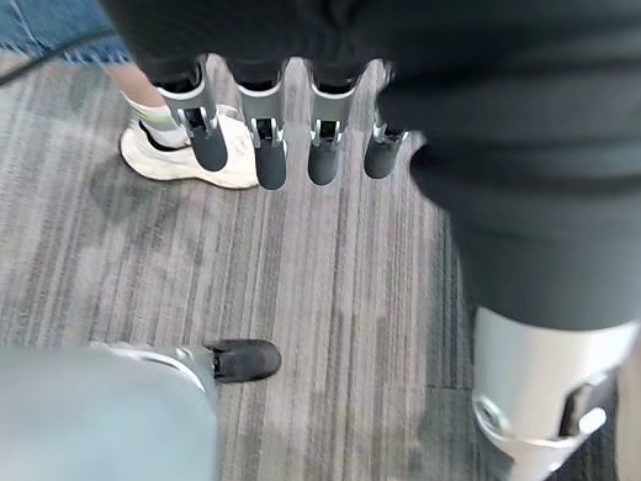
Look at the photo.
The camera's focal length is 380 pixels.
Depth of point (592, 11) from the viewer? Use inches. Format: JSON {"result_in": 1.7}
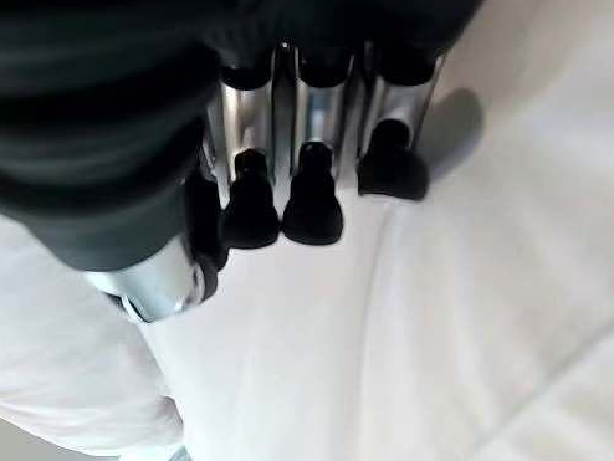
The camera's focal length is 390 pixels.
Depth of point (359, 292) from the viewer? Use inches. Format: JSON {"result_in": 6.7}
